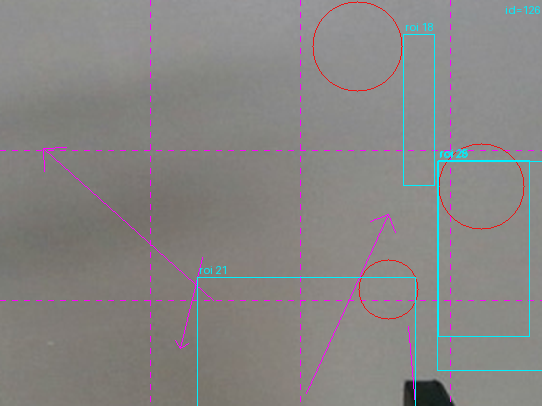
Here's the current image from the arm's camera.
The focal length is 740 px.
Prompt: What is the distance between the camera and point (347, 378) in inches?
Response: Point (347, 378) sits about 27.2 inches away.

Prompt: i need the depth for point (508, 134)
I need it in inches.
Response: Maybe 24.3 inches.

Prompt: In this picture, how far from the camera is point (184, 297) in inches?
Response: 26.1 inches, roughly.

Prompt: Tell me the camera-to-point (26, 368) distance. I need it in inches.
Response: Estimated at 27.0 inches.

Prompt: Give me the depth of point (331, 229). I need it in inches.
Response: I'd estimate 25.3 inches.

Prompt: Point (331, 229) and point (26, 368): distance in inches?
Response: approx 12.2 inches

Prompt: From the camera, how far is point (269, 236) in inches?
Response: About 25.4 inches from the camera.

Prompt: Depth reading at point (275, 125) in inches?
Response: I'd say 24.1 inches.

